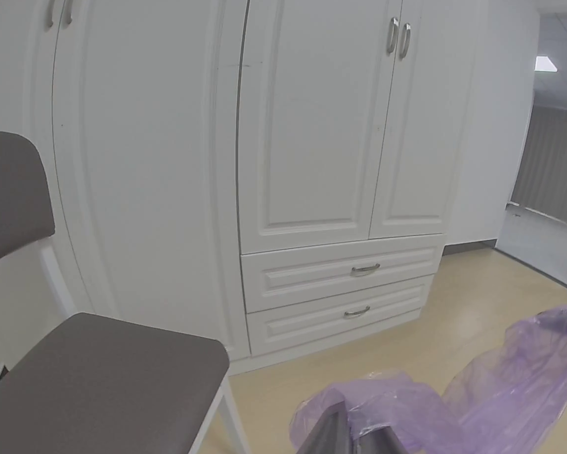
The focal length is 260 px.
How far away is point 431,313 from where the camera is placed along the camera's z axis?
108.1 centimetres

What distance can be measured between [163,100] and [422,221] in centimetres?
84.6

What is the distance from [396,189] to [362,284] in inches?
13.31

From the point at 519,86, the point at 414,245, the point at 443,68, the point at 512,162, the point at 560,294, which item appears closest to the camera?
the point at 443,68

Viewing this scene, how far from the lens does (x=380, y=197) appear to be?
0.75 meters

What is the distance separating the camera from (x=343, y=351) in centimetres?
88.1

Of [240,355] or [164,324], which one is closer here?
[164,324]

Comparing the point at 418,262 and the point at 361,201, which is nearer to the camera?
the point at 361,201

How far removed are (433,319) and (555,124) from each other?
6.46 metres

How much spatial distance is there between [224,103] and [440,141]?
2.203 ft

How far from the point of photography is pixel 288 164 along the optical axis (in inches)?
25.05

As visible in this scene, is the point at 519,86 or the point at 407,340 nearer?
the point at 407,340

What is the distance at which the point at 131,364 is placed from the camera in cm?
33.0

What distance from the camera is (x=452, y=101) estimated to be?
0.71m

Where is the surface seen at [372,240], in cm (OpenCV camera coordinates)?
(28.2, 3.7, 78.4)

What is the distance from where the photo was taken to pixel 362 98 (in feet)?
2.07

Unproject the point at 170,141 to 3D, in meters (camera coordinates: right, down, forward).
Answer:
(-0.241, -0.182, 0.541)

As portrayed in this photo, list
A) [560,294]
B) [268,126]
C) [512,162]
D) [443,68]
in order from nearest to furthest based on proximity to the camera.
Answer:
[268,126], [443,68], [560,294], [512,162]

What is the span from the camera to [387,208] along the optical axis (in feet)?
2.53

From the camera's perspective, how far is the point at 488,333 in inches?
35.04

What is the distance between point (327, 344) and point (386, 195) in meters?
0.59

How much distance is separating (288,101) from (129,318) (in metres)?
0.66

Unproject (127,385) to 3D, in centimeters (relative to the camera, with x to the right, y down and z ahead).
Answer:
(-22.5, 19.8, 29.2)
